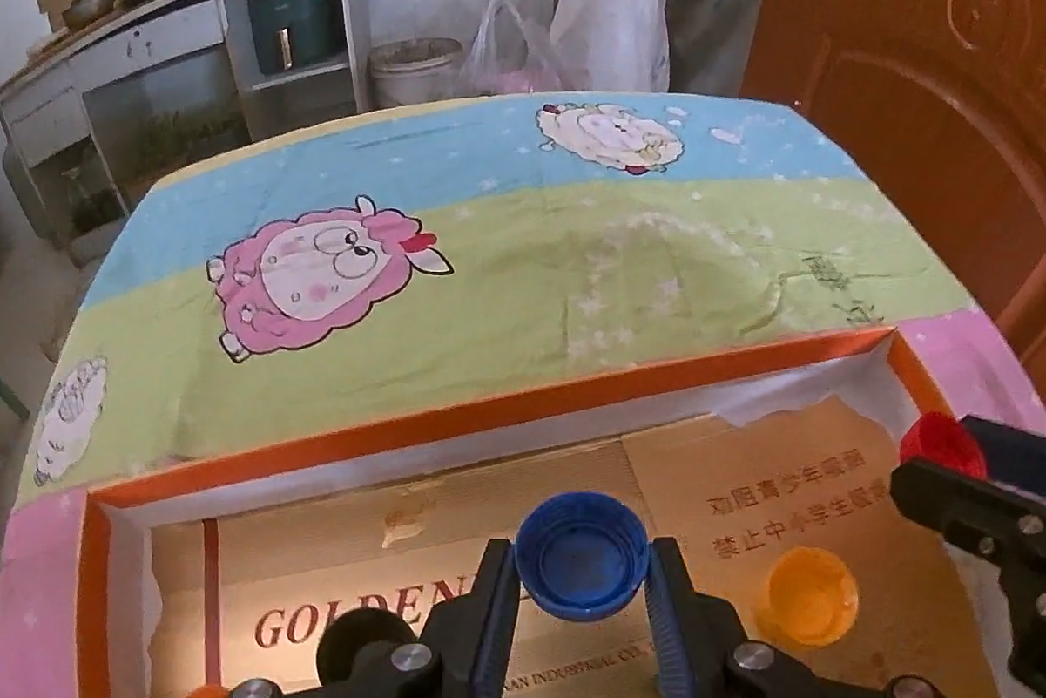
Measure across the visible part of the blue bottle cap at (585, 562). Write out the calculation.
Real span ~ 3.1 cm
Edges: (558, 494), (608, 617)
Span in the image = sqrt((608 - 558)**2 + (617 - 494)**2) = 133 px
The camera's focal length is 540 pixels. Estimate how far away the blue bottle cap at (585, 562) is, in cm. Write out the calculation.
Distance from the camera = focal length * real span / span in the image = 540 * 3.1 / 133 = 12.6 cm
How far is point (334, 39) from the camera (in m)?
1.044
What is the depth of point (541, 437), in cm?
16.9
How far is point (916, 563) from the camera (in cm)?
15.7
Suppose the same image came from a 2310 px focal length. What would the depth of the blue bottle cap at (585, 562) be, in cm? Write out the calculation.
Distance from the camera = focal length * real span / span in the image = 2310 * 3.1 / 133 = 53.8 cm
